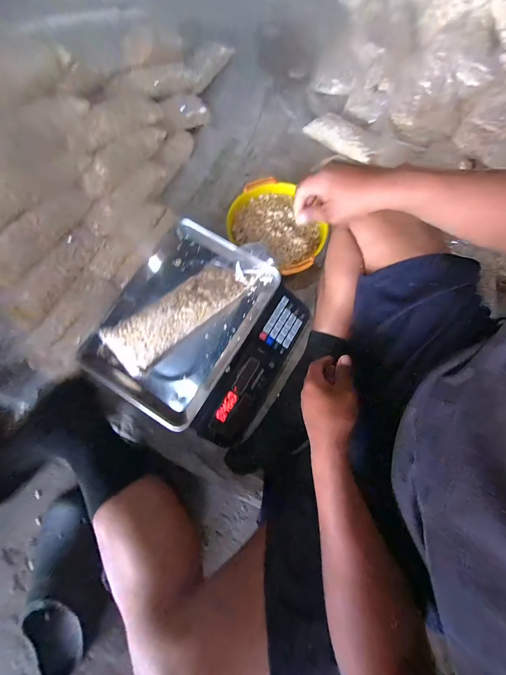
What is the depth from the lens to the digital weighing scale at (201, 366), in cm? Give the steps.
Opposite edges: (260, 254), (148, 416)
Real size parallel to the image plane ≈ 38.6 cm
Size in the image = √((260 − 148)² + (416 − 254)²) = 197 px
Focal length ≈ 250 px
Distance = focal length × real size / size in the image = 250 × 38.6 / 197 = 49.0 cm
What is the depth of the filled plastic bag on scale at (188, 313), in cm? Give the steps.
Opposite edges: (116, 358), (254, 274)
Real size parallel to the image plane ≈ 28.6 cm
Size in the image = √((254 − 116)² + (358 − 274)²) = 162 px
Distance = focal length × real size / size in the image = 250 × 28.6 / 162 = 44.1 cm
